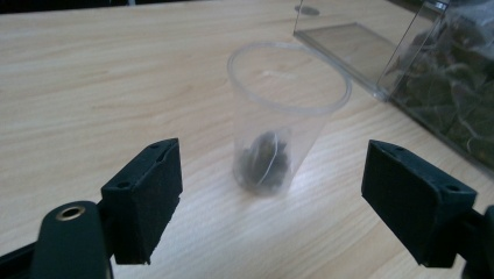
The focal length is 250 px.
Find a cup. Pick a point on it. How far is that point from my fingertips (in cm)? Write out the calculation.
Where the fingertips would meet: pixel (268, 156), depth ≈ 11.4 cm
Cup: pixel (293, 87), depth ≈ 17.7 cm
Forward = object depth - fingertip depth = 17.7 - 11.4 = 6.3 cm
Right of the fingertips ≈ 2.2 cm
Down from the fingertips ≈ -4.4 cm
Straight-line distance = √(forward² + right² + down²) = √(6.3² + 2.2² + (-4.4)²) = 8.0 cm
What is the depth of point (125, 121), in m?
0.227
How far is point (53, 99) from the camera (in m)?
0.236
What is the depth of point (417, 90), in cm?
26.9
